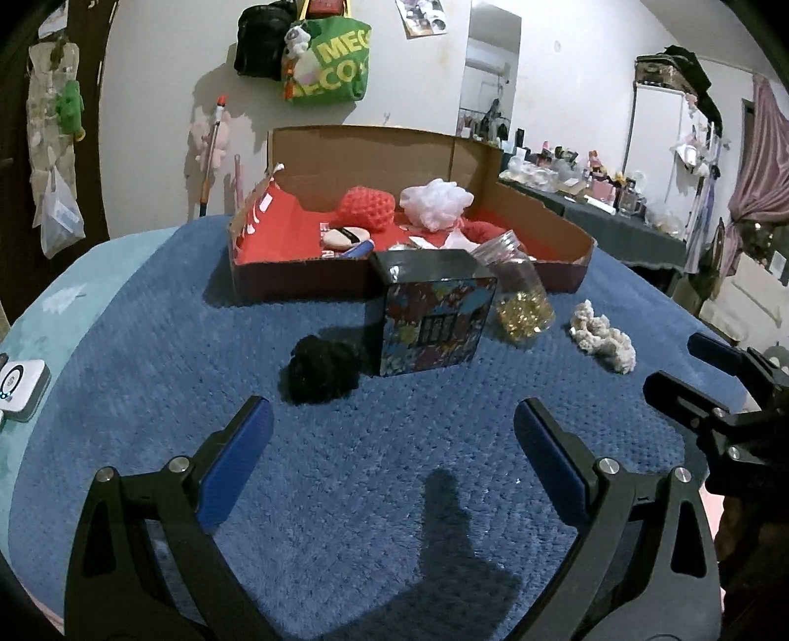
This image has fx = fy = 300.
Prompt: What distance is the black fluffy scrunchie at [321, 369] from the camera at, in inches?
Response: 5.9 inches from the camera.

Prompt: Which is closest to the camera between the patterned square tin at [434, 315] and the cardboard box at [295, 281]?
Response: The patterned square tin is nearer.

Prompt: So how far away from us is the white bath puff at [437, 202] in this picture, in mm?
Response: 386 millimeters from the camera.

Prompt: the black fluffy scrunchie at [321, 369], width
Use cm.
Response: 3.9 centimeters wide.

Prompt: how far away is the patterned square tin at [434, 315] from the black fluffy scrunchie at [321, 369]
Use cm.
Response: roughly 6.9 centimeters

